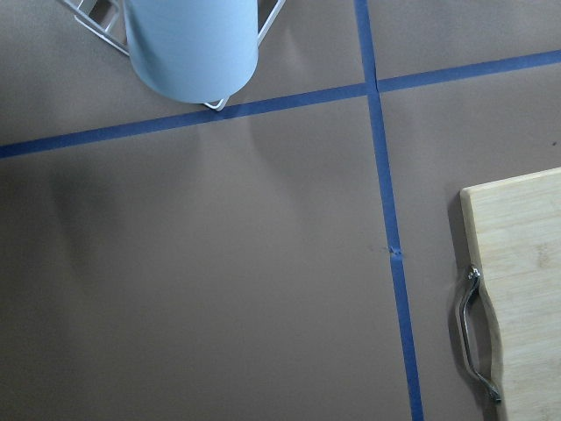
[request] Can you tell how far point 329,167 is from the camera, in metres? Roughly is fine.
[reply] 0.33
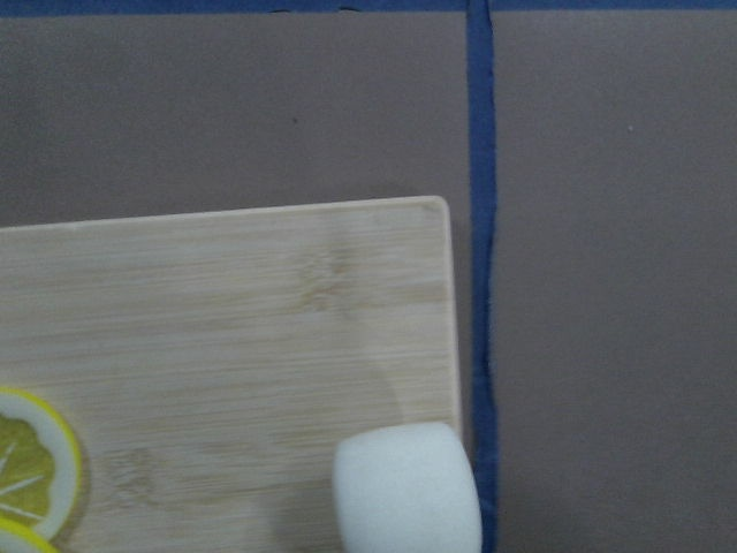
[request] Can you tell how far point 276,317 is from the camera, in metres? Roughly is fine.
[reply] 0.17
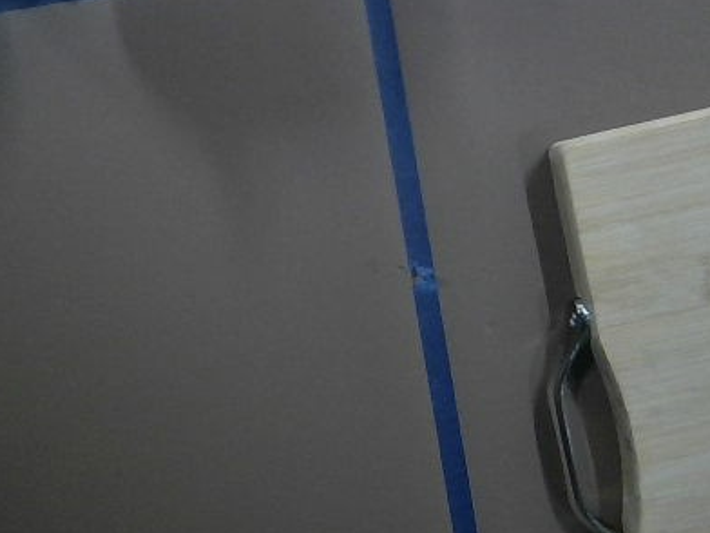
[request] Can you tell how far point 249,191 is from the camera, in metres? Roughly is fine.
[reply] 0.33
